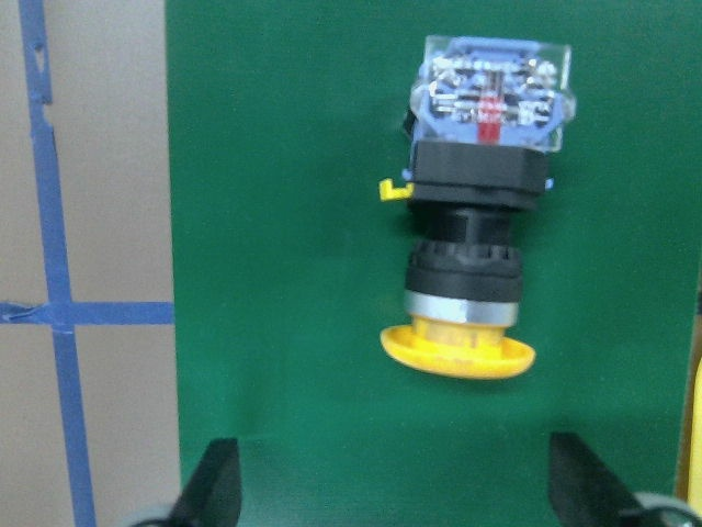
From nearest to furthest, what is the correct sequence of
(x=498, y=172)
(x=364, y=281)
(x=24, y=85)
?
1. (x=498, y=172)
2. (x=364, y=281)
3. (x=24, y=85)

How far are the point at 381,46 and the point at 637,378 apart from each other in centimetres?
11.7

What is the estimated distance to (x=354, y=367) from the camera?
14.8 centimetres

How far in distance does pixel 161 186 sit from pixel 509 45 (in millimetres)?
148

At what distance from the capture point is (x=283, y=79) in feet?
0.450

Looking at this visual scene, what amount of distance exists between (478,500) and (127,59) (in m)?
0.206

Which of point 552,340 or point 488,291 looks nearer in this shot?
point 488,291

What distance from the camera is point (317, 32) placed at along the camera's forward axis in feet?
0.444

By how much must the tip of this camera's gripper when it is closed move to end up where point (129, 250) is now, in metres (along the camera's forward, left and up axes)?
(0.056, 0.106, 0.063)

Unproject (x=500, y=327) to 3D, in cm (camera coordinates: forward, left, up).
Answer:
(12.4, -3.6, -1.6)

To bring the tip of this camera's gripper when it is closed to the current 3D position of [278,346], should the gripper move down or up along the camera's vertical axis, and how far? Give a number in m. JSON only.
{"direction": "up", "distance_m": 0.034}

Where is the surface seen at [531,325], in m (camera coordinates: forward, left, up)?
(0.145, -0.050, -0.018)

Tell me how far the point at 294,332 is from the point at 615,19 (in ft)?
0.395

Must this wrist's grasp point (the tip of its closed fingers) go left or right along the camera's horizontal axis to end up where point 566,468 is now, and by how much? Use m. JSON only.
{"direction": "right", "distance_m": 0.044}

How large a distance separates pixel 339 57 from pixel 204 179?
1.94 inches

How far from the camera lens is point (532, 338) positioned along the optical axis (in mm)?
145

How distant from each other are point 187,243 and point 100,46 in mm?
116

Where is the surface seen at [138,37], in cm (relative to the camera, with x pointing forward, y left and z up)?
(20.4, 8.6, 9.0)

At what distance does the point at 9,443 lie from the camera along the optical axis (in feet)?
0.756

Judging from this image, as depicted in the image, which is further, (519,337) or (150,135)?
(150,135)

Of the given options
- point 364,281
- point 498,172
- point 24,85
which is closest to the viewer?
point 498,172

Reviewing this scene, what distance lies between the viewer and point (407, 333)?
13.9 centimetres

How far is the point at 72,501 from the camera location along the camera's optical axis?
23.4cm

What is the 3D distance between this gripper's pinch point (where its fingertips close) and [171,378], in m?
0.112

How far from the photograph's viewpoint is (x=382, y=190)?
0.140m

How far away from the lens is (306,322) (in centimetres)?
14.6

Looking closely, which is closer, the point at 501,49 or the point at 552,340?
the point at 501,49
